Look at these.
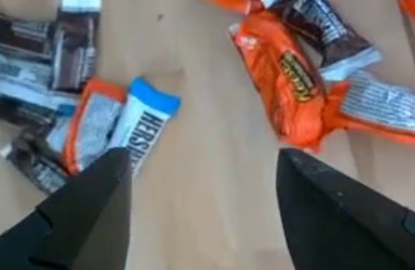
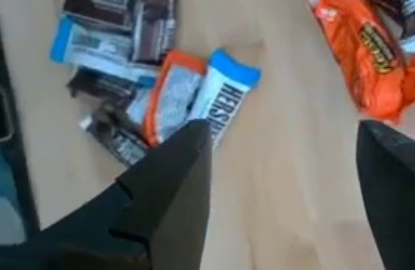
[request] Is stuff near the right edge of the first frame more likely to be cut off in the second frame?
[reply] Yes.
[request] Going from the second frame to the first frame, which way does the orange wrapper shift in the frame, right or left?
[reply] Left.
